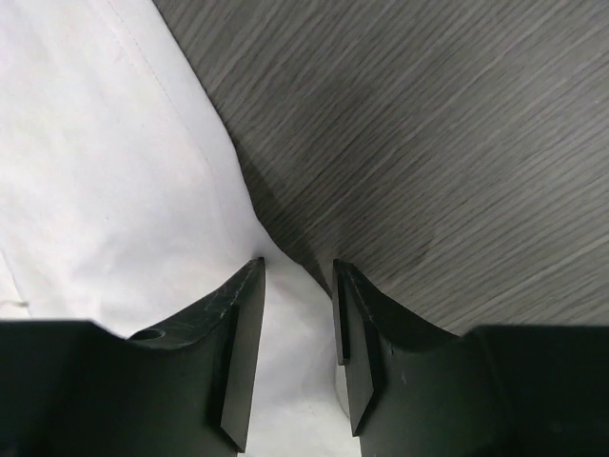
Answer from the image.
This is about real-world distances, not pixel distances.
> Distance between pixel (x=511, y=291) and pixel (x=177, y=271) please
14 cm
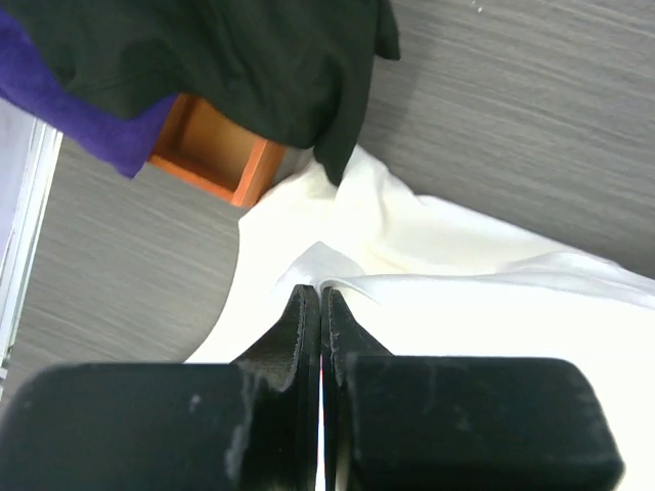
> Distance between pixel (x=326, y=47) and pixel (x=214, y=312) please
22 cm
